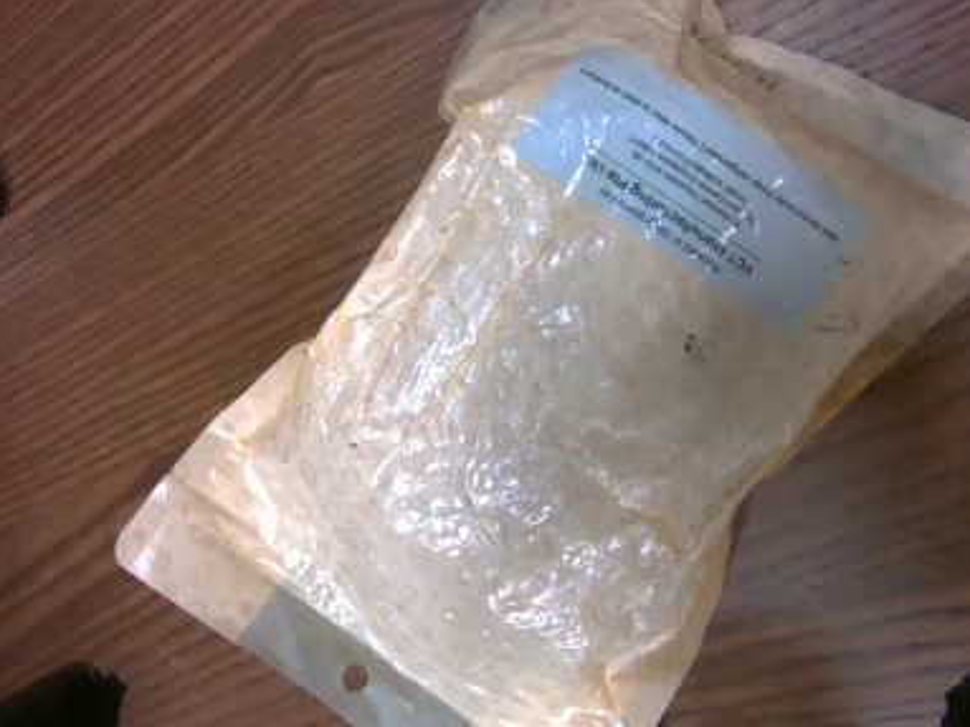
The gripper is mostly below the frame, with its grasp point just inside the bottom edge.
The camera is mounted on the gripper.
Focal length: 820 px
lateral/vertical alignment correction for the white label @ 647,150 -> The gripper is lined up with the white label @ 647,150 once it moves 0.020 meters right and 0.048 meters up.
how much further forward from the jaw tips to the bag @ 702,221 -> The forward offset of the bag @ 702,221 from the gripper's fingertips along the gripper's pointing direction is 0.117 meters.
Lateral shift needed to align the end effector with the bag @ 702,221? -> The sideways correction needed to align the end effector with the bag @ 702,221 is 0.034 meters right.
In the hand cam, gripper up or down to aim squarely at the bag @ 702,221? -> In image space, the end effector points at the bag @ 702,221 after moving up.
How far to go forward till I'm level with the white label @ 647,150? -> In the pointing direction, the distance still to close between the jaws and the white label @ 647,150 is 0.119 meters.
